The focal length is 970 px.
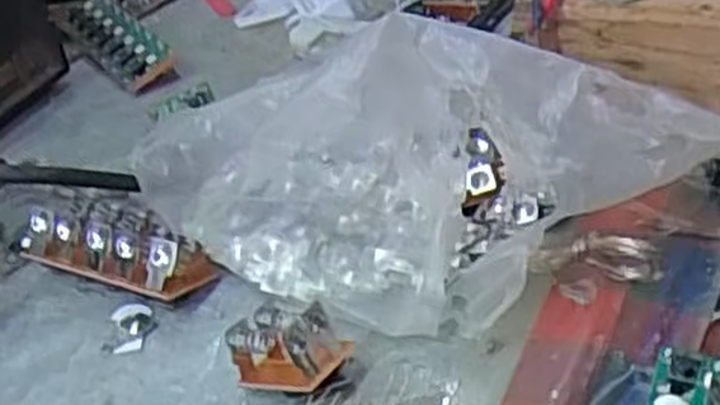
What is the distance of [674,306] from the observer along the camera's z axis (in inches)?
8.78

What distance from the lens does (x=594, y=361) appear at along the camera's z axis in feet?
0.69

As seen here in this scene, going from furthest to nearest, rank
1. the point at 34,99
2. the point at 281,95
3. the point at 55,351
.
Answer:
the point at 34,99
the point at 281,95
the point at 55,351

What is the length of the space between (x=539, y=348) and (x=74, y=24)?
23.9 centimetres

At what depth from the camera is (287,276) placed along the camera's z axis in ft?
0.80

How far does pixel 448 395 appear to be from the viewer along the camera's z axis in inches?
8.30

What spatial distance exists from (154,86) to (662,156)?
0.18m

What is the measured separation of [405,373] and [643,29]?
0.418ft

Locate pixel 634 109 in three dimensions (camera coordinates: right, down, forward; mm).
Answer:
(65, -22, 225)

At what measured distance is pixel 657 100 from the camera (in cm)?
22.6

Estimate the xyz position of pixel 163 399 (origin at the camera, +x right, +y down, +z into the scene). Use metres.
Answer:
(-0.044, 0.044, 0.219)

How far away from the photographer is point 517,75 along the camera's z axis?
0.744 ft

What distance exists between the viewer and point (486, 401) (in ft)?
0.68

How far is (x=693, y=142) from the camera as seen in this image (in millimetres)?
222

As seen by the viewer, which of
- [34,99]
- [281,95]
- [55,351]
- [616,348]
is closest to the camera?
[616,348]

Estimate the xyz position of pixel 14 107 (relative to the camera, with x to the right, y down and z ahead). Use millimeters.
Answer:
(-115, -32, 326)

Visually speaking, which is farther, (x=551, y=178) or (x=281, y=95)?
(x=281, y=95)

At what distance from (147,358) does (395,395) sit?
0.06 metres

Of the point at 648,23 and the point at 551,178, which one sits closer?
the point at 551,178

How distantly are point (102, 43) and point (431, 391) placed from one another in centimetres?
20.8

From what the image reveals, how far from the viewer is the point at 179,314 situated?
24.2cm

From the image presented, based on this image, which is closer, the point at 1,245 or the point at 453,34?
the point at 453,34

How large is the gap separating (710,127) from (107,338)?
0.15m
